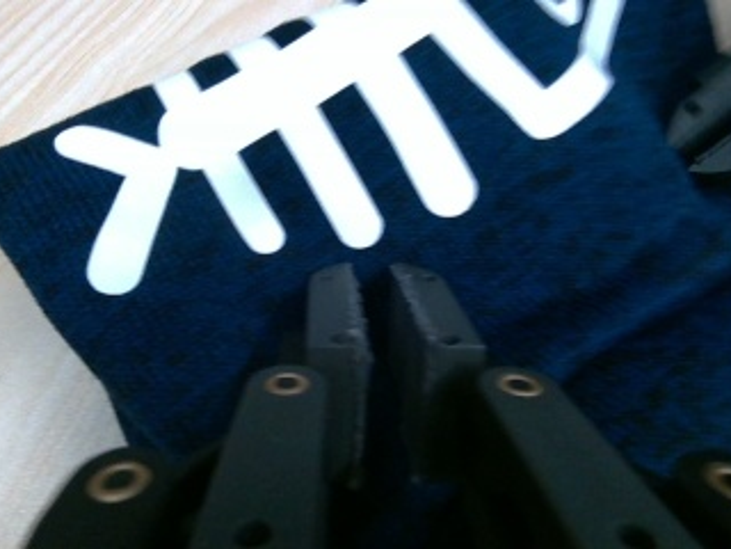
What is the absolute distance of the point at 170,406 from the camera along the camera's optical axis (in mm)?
93

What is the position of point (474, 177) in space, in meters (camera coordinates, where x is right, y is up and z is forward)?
(0.027, 0.024, 0.127)

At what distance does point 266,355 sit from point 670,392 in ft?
0.29

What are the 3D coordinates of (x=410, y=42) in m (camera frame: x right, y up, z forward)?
(0.012, 0.063, 0.135)

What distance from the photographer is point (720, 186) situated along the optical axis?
0.15m

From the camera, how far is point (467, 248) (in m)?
0.12

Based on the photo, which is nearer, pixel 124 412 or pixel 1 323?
pixel 124 412

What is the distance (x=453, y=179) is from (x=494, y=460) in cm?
7.8

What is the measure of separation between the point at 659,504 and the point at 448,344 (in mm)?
35

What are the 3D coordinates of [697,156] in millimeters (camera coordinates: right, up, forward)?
(89, 32, 140)

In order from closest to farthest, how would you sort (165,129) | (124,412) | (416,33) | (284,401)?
(284,401)
(124,412)
(165,129)
(416,33)

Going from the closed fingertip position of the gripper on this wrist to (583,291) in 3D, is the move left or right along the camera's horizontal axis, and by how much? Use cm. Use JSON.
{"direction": "right", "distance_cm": 5.0}

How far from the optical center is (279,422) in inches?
2.41

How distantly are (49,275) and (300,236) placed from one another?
0.05m

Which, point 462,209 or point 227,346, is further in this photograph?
point 462,209

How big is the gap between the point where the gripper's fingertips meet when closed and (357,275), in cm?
0.8

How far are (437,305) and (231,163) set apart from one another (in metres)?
0.06

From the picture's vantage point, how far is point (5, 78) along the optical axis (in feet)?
0.48

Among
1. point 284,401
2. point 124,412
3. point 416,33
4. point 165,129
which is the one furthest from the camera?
point 416,33

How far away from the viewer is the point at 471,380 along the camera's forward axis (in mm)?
77

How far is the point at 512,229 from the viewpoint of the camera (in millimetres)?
124

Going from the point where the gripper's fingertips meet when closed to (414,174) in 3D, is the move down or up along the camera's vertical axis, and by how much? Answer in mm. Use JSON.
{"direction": "up", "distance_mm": 32}

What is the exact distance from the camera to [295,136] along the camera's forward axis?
123 mm

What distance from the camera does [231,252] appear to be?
109 millimetres

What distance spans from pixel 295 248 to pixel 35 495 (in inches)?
3.30

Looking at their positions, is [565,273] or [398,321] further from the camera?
[565,273]

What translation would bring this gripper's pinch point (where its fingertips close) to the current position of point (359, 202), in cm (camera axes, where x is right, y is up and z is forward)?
(-0.3, 2.5, 0.7)
